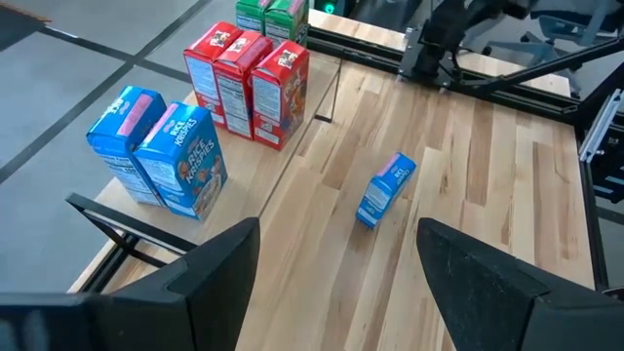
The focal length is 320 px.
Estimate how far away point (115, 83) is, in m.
1.870
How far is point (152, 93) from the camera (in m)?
0.323
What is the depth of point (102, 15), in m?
2.245
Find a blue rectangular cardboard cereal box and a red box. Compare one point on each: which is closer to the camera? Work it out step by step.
Blue rectangular cardboard cereal box: at (120, 130), depth ≈ 29.3 cm
Red box: at (250, 49), depth ≈ 37.2 cm
Depths: 29.3 < 37.2
Closer: blue rectangular cardboard cereal box
